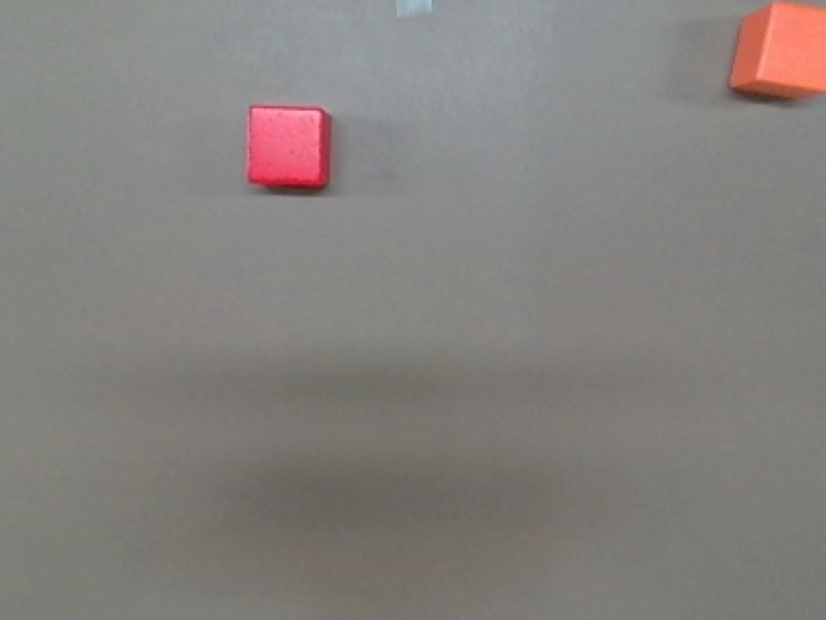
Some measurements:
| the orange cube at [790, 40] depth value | 51.5 centimeters |
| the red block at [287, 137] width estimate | 5.1 centimeters |
